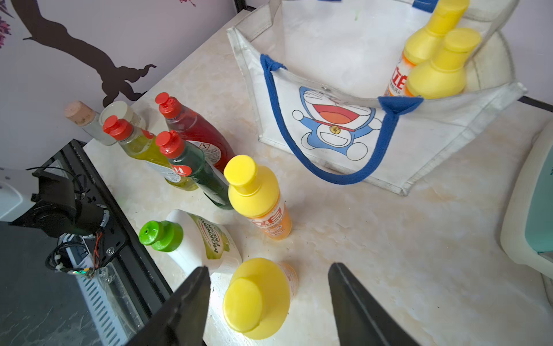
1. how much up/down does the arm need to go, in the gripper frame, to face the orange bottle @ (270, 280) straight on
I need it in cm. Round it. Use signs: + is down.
+6
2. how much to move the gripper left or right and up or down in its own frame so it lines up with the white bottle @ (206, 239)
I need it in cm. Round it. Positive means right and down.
(-9, +12)
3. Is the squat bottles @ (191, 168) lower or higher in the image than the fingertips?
higher
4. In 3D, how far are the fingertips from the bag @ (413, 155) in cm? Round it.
29
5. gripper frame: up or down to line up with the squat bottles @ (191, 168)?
down
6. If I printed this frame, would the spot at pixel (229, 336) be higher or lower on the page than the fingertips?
lower
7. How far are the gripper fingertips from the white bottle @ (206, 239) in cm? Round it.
20
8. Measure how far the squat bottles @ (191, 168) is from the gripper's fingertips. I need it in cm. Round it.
22
